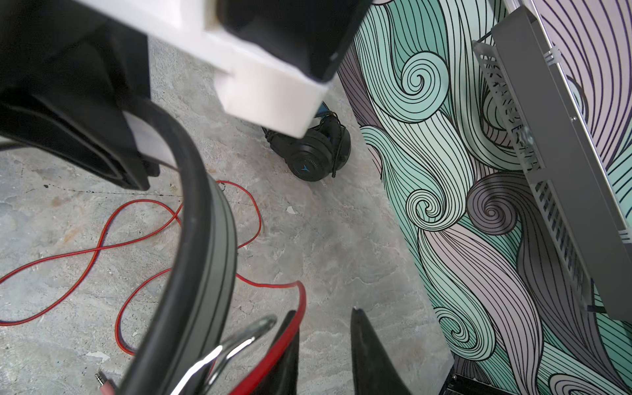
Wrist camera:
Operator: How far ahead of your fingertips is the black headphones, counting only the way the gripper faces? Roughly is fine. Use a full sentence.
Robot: The axial distance from the jaws to the black headphones is 342 millimeters.
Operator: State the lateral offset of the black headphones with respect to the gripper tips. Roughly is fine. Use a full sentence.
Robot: To line the gripper up with the black headphones, it needs to move 14 millimeters to the left.
